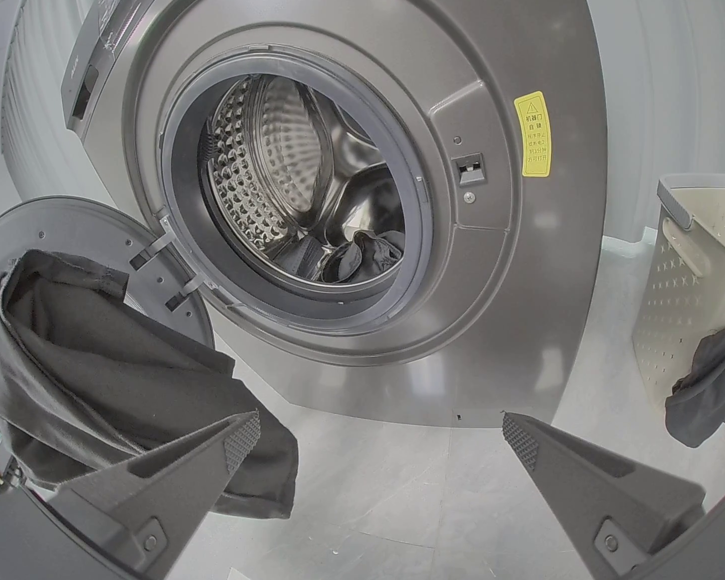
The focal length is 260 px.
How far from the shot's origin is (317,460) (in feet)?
1.678

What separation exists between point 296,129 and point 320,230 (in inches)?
9.21

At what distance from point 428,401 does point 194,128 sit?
0.491 m

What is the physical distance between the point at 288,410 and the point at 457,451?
44.0cm

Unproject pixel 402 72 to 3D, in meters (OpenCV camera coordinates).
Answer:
(0.025, -0.142, 0.137)

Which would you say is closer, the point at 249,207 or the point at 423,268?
the point at 423,268

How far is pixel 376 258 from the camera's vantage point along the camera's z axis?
1.495 feet

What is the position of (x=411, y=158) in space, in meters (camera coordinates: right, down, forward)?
(0.034, -0.093, 0.169)

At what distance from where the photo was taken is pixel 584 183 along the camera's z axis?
0.133 metres

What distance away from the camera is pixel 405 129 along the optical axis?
16.0 cm

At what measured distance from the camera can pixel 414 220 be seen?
0.202 meters

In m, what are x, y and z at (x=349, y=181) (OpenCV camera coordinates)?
(-0.027, -0.217, 0.495)

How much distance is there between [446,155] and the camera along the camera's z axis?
0.542 feet

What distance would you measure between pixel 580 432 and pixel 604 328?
26.1cm

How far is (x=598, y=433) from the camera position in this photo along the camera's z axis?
0.317 metres

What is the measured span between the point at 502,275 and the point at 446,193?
0.087 metres

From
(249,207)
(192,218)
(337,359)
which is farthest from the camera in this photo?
(249,207)

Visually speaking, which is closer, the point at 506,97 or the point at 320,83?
the point at 506,97

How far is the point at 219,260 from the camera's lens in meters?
0.346

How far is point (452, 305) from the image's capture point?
254 mm

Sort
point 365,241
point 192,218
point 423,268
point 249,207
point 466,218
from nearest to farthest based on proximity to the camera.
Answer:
point 466,218
point 423,268
point 192,218
point 365,241
point 249,207

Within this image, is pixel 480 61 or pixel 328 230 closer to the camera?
pixel 480 61

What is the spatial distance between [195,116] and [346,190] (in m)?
0.340
